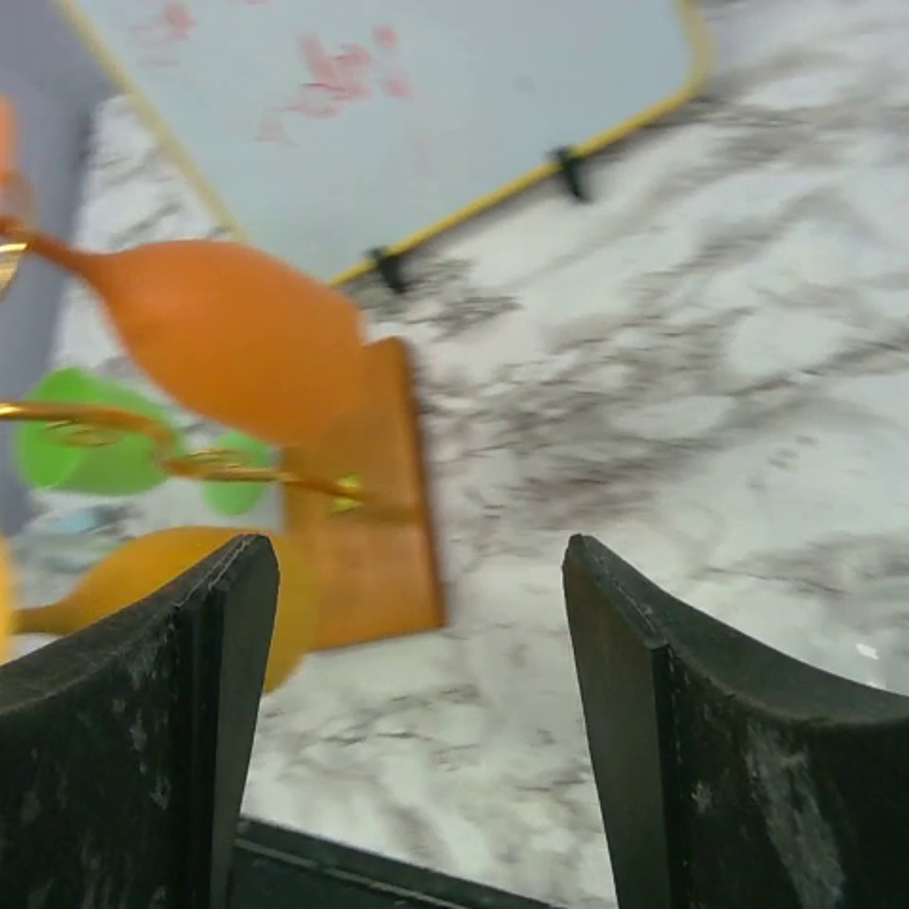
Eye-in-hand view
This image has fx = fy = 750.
lateral gap from the fingertips to the whiteboard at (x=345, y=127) (inches; count right as positive): -2.4
forward fingertip travel left to the whiteboard (inches): 16.5
